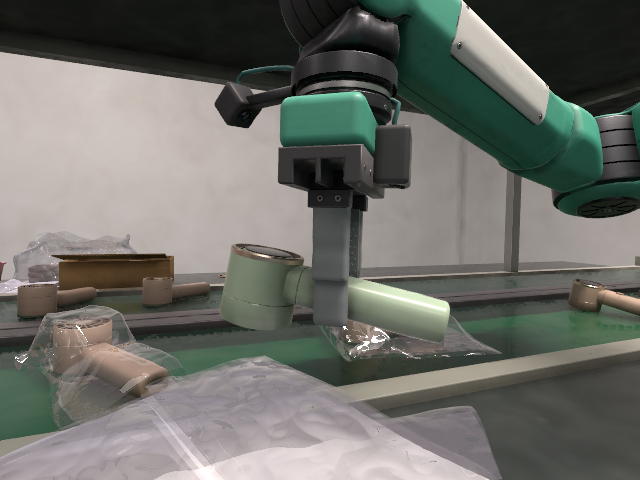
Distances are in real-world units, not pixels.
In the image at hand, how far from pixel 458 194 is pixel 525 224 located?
0.853 metres

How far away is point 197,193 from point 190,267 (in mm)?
605

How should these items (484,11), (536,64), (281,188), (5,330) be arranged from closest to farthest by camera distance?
(5,330) < (484,11) < (536,64) < (281,188)

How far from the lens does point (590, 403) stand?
1.067ft

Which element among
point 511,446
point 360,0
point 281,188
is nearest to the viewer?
point 360,0

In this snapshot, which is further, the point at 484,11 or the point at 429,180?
the point at 429,180

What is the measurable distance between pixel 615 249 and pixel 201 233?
305.0 cm

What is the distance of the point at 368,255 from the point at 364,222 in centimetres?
32.5

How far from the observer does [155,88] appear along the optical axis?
2749 mm

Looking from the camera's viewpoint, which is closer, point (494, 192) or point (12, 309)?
point (12, 309)

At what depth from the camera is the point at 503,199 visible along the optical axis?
3.323 meters

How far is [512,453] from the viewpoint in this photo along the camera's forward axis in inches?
9.91

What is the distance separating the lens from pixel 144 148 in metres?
2.740

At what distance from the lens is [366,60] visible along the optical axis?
20.4 centimetres

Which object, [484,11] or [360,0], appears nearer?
[360,0]

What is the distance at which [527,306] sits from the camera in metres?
0.724

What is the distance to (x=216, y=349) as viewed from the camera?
17.81 inches

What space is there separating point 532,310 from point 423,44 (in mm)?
628

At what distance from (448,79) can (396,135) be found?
0.086 meters

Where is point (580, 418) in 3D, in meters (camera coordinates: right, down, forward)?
(0.219, 0.150, 0.299)

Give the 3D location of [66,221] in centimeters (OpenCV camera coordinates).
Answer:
(-184.1, -13.4, 258.3)

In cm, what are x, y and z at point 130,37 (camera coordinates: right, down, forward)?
(-37.8, -40.4, 70.9)

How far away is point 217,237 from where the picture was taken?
2.960 meters
